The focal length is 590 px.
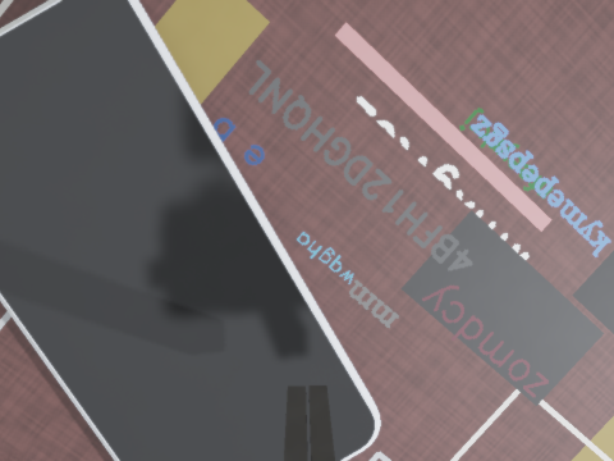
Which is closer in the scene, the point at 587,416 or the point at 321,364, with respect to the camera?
the point at 321,364

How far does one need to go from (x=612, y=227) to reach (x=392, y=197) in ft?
0.230

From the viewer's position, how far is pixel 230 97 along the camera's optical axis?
0.534 feet

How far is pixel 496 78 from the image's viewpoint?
0.170 metres

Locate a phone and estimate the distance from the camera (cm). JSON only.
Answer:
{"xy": [124, 237], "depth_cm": 15.8}

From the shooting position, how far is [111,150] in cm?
15.4

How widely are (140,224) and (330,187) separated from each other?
0.054 metres

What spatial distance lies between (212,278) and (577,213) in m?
0.111

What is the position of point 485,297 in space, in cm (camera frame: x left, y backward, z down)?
(-5.5, -18.2, 2.1)

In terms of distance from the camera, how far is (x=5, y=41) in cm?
14.6

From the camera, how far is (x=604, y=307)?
0.614 feet

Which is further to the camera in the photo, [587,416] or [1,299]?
[587,416]

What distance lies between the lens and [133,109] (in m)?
0.152

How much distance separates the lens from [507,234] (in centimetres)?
17.9

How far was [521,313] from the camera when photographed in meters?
0.184

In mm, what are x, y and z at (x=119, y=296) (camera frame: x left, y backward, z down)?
(51, -160, 18)

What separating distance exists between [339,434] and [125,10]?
0.430ft
